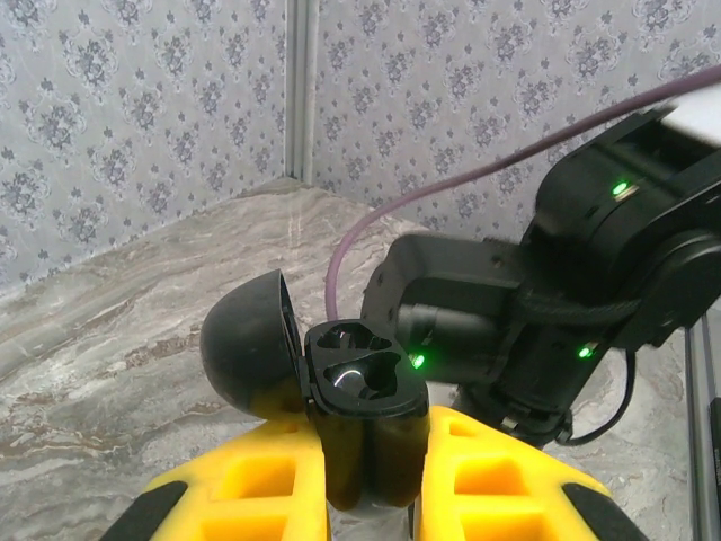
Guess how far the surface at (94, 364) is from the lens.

Approx. 436 mm.

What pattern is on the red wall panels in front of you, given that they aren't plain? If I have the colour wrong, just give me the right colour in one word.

Grey

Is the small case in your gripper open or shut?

It's open.

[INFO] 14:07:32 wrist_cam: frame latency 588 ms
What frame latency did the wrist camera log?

588 ms

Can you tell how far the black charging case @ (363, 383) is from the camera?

Approx. 83 mm.

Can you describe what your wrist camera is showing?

Yellow gripper fingers are holding a small black case above a grey and brown marbled surface, with a black robot arm with green lights beside it and floral-patterned panels behind.

